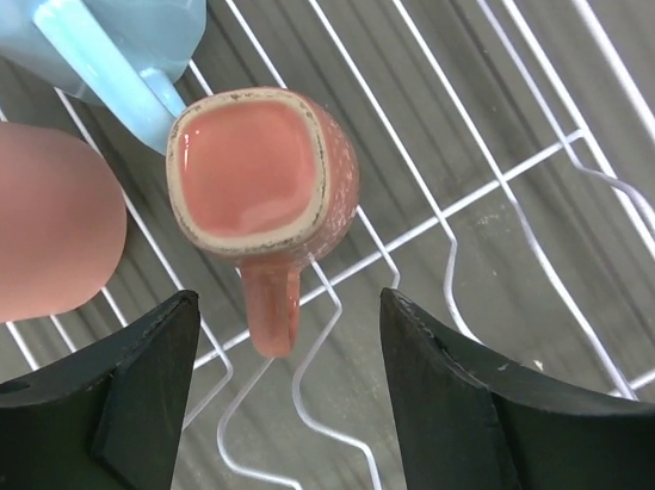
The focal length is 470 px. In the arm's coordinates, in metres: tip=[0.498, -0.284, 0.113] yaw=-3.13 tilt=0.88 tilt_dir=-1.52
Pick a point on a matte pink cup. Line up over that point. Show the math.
Matte pink cup: pixel (11, 214)
Spot straight below the gripper: (287, 301)
Error right in the picture ≈ -0.087 m
Error up in the picture ≈ 0.028 m
Picture right, in the arm's axes = (cos(yaw), sin(yaw)) = (cos(-3.13), sin(-3.13)) = (-1.000, -0.012)
Picture up, in the arm's axes = (-sin(yaw), cos(yaw)) = (0.012, -1.000)
Move = error right · picture right + error up · picture up = -0.087 · (-1.000, -0.012) + 0.028 · (0.012, -1.000) = (0.087, -0.027) m
Goal = tip + move = (0.498, -0.284) + (0.087, -0.027) = (0.585, -0.311) m
Distance to move = √(0.087² + (-0.027)²) = 0.091 m
Lined up to begin with (within 0.02 m)? 0.091 ≥ 0.02, so no
